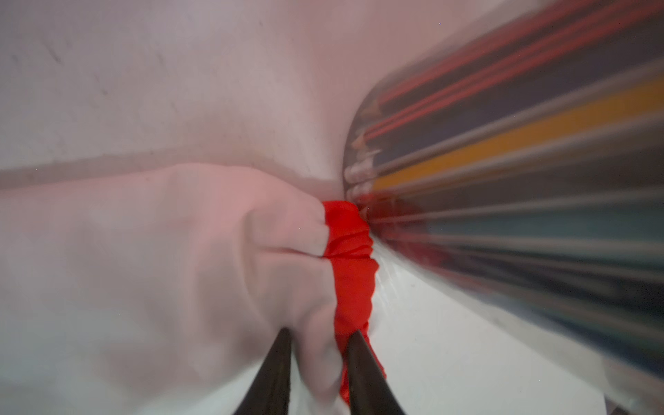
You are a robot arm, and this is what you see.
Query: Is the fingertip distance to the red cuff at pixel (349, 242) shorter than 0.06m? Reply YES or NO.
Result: YES
